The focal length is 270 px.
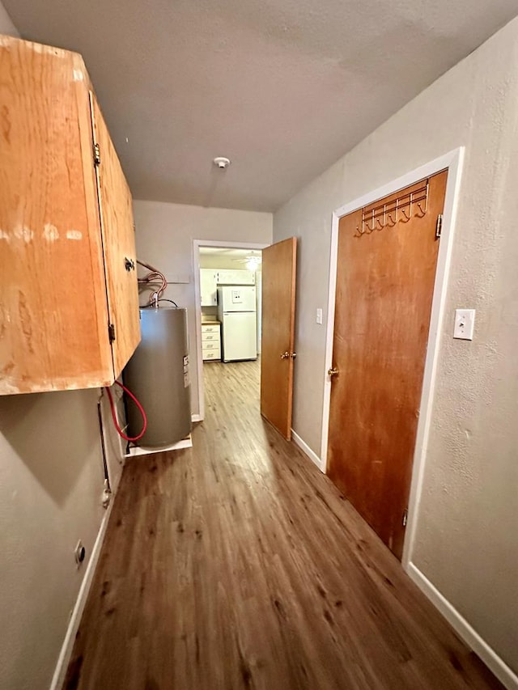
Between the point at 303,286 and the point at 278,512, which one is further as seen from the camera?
the point at 303,286

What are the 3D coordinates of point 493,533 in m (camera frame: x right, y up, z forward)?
(0.90, -0.72, 1.02)

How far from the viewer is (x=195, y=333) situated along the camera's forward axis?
2.91m

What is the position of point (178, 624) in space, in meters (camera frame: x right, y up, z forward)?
(-0.36, -1.24, 1.18)

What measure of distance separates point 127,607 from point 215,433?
5.37 feet

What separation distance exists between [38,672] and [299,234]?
2808 mm

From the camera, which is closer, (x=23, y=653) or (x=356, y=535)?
(x=23, y=653)

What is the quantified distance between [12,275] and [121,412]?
204 centimetres

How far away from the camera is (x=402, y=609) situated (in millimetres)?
1249

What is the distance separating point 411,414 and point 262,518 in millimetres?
1155

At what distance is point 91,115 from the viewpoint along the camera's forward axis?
70 centimetres

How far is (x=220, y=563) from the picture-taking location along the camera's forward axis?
146 centimetres

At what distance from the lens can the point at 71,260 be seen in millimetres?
703

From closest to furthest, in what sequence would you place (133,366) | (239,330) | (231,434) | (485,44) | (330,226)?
(485,44) → (330,226) → (133,366) → (231,434) → (239,330)

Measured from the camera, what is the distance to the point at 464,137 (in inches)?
41.6

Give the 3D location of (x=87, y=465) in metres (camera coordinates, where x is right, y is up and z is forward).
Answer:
(-0.93, -0.66, 1.45)

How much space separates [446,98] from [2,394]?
1.91 m

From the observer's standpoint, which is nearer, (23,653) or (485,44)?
(23,653)

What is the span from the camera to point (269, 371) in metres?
2.98

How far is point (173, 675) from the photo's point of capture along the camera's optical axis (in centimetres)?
102

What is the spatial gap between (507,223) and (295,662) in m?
1.85

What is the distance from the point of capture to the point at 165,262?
8.91ft

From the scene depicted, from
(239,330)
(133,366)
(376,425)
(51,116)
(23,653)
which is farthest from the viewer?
(239,330)
